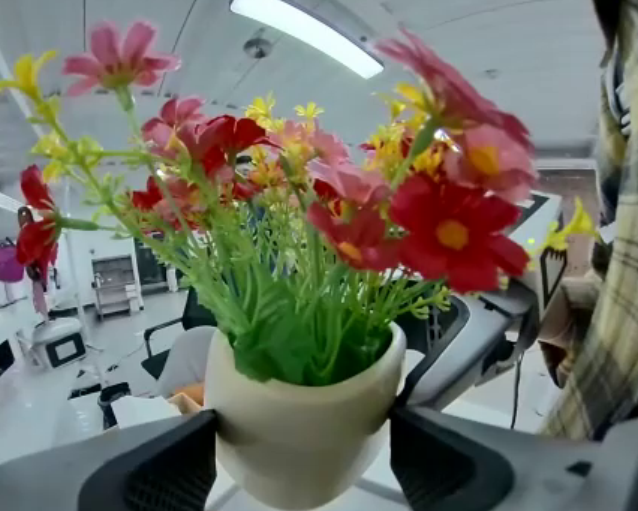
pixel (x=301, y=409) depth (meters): 0.055
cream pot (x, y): (x=303, y=435)
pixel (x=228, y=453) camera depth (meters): 0.060
